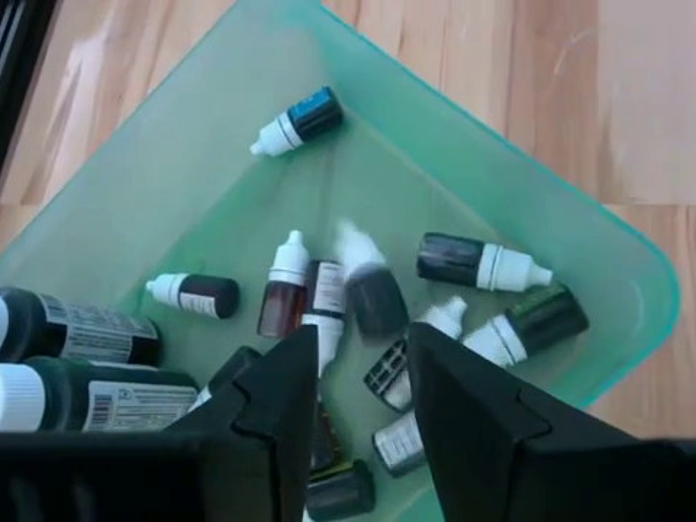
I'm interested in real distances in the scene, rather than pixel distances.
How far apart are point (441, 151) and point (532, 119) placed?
5.5 cm

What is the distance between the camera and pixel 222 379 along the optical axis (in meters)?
0.199

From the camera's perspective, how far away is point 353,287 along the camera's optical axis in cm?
19.7

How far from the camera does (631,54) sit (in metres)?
0.200

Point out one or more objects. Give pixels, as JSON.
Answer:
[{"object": "green bin", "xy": [611, 261]}]

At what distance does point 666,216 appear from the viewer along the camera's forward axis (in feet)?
0.592

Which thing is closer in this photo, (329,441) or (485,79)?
(329,441)

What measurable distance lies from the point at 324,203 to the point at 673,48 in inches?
6.19

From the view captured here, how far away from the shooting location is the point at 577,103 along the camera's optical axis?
0.661ft

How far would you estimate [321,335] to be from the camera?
190 millimetres

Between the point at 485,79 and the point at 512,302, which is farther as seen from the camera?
the point at 485,79

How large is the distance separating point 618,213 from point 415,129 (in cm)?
8.5

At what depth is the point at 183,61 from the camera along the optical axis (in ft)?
0.610

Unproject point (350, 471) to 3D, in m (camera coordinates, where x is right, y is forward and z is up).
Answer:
(0.001, 0.175, -0.079)

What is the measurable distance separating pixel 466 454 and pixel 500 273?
11.1cm

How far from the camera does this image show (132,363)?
207 mm

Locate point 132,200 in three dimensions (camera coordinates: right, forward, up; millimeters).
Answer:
(-100, 212, 28)

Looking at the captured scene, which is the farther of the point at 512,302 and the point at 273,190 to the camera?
the point at 273,190
